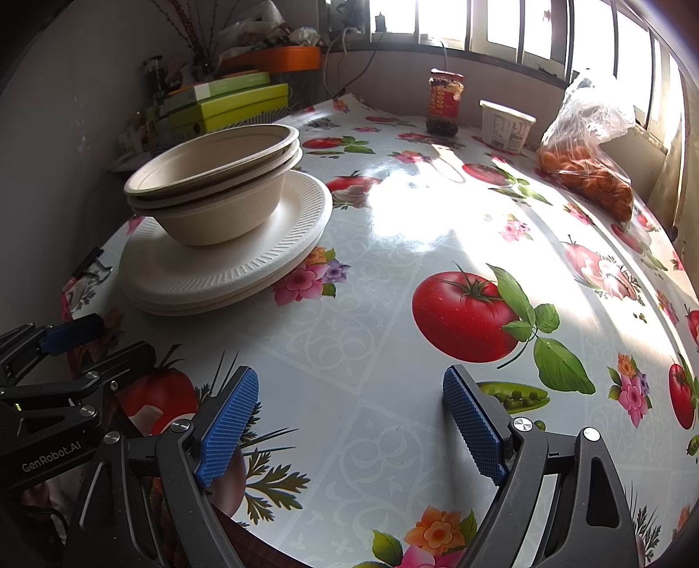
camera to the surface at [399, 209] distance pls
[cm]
22 centimetres
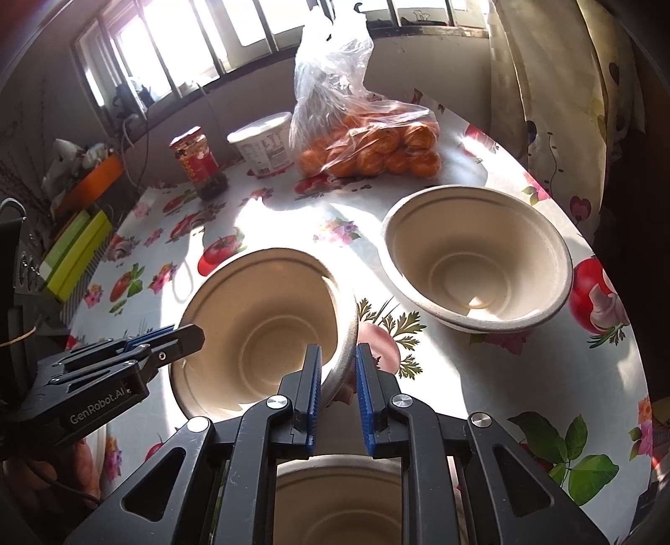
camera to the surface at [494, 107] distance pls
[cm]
41 centimetres
